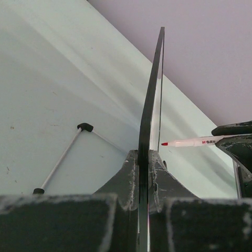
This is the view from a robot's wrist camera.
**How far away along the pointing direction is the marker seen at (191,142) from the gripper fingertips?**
6.9 cm

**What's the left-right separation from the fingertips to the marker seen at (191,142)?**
right: 5.1 cm

